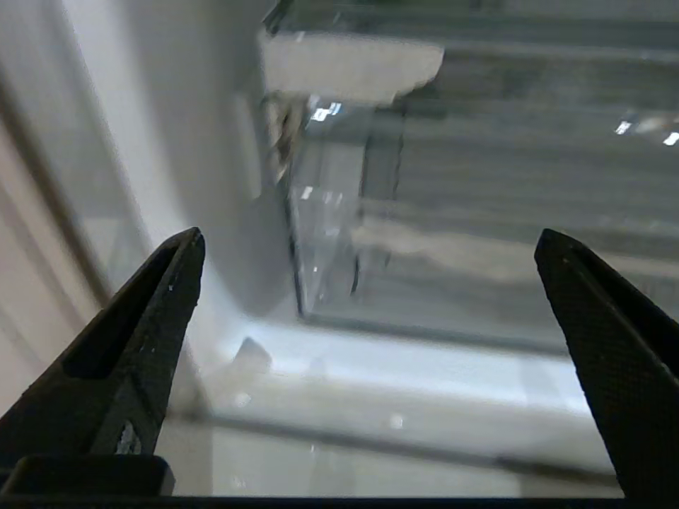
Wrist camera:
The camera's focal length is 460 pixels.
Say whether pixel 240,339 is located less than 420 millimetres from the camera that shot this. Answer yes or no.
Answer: Yes.
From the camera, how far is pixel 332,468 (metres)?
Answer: 0.213 metres.
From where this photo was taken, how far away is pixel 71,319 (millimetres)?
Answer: That's 225 millimetres.
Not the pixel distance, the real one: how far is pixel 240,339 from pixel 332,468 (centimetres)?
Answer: It comes to 7.6 centimetres.
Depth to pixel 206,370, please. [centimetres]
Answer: Pixel 206,370 sits about 20.2 centimetres away.
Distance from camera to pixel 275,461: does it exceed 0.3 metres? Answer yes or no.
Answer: No.
